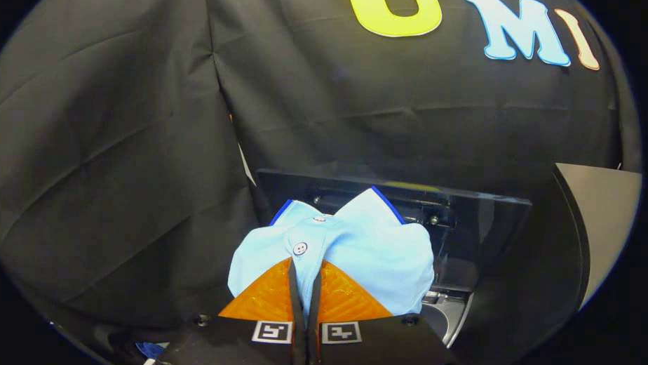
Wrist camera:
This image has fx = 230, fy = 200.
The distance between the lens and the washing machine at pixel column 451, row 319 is 25 cm.
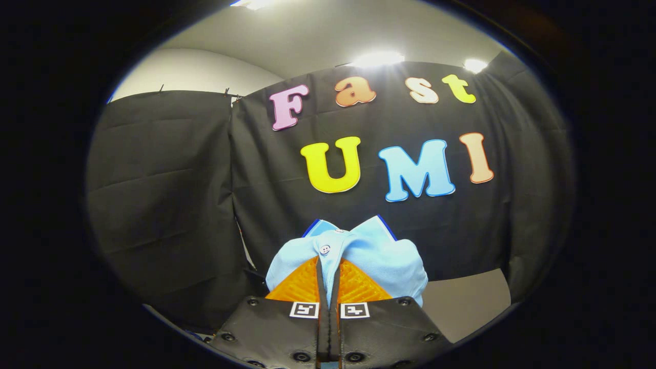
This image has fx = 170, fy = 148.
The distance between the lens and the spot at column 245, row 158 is 91 cm.
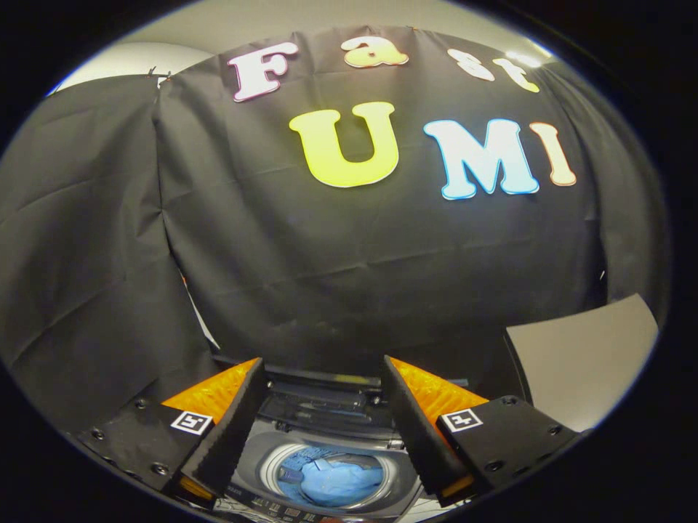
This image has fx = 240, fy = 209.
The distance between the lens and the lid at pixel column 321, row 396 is 25 cm.
